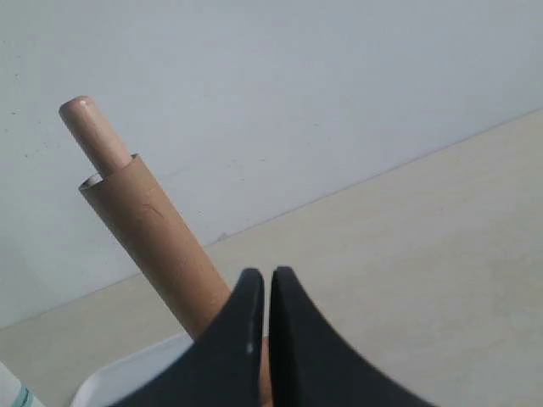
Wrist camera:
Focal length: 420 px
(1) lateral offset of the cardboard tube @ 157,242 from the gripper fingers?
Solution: 81 mm to the left, more or less.
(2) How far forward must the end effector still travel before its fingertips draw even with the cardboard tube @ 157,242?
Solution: 176 mm.
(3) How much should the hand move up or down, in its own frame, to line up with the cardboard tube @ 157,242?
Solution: Shift 76 mm down.
